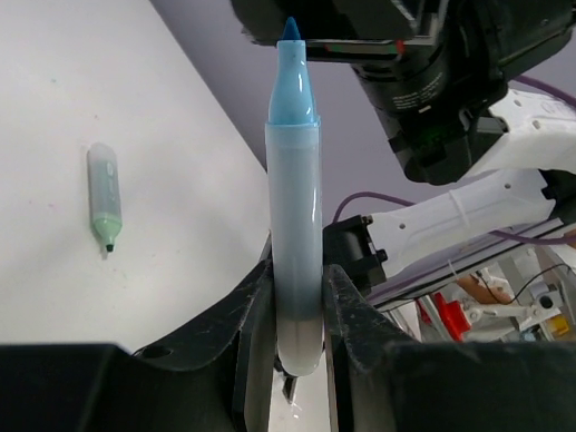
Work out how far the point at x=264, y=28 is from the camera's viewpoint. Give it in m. 0.157 metres
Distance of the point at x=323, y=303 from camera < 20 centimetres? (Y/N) Y
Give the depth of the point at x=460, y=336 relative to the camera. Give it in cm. 141.6 centimetres
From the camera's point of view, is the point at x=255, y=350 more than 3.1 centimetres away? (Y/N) Y
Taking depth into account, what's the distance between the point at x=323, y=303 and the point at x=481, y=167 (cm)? 26.2 centimetres
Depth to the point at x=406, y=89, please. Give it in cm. 22.7 centimetres
